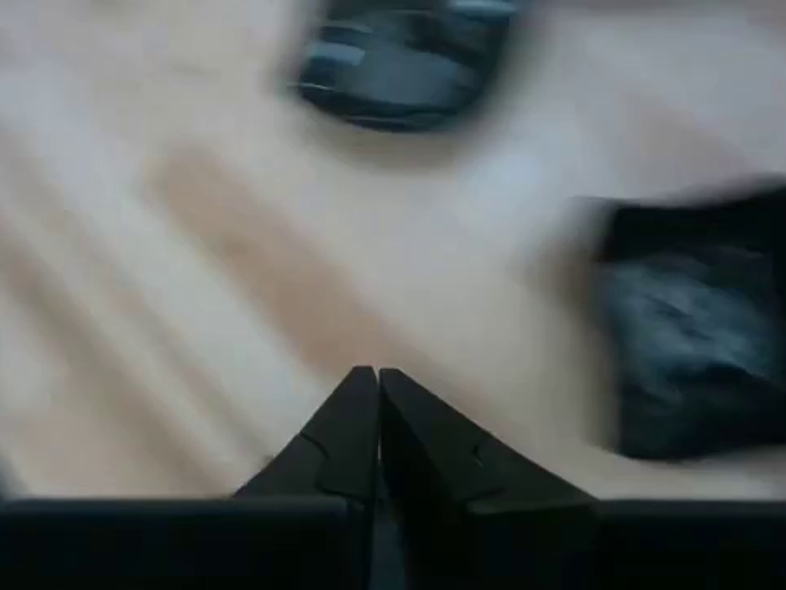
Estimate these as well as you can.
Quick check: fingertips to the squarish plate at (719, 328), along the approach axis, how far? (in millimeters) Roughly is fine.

Approx. 68 millimetres.

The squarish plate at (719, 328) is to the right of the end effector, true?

Yes.

